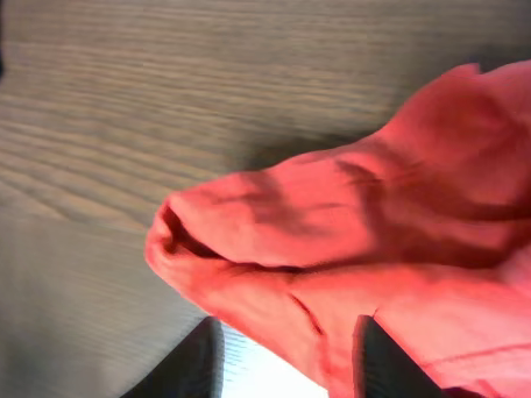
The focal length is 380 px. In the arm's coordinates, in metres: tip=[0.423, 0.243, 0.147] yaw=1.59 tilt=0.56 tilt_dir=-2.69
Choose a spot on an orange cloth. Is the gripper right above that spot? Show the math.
Orange cloth: at (467, 227)
Going straight down, the gripper lands at: (331, 300)
Error right in the image ≈ 0.058 m
Error up in the image ≈ 0.032 m
Image right, in the arm's axes = (cos(yaw), sin(yaw)) = (cos(1.59), sin(1.59)) = (-0.019, 1.000)
Image up, in the arm's axes = (-sin(yaw), cos(yaw)) = (-1.000, -0.019)
Move = error right × image right + error up × image up = 0.058 × (-0.019, 1.000) + 0.032 × (-1.000, -0.019) = (-0.033, 0.057) m
Goal = tip + move = (0.423, 0.243) + (-0.033, 0.057) = (0.390, 0.300) m
Distance to move = √((-0.033)² + 0.057²) = 0.066 m
Lined up (within 0.02 m)? 0.066 ≥ 0.02, so no
